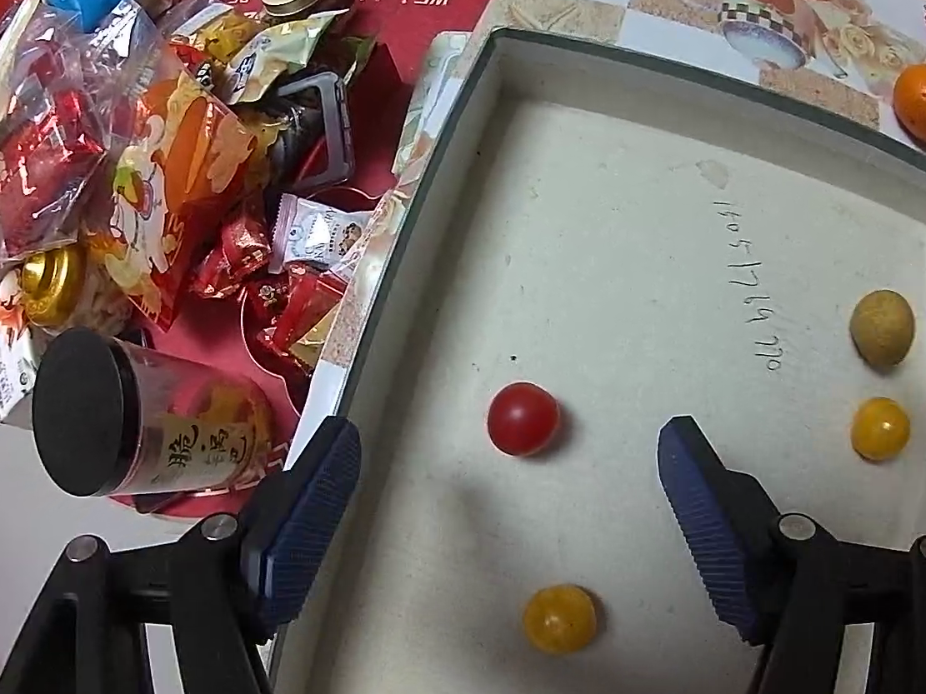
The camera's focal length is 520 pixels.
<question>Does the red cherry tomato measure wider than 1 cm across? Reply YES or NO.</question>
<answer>YES</answer>
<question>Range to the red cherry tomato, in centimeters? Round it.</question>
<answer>14 cm</answer>
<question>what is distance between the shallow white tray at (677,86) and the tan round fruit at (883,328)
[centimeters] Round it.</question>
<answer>11 cm</answer>
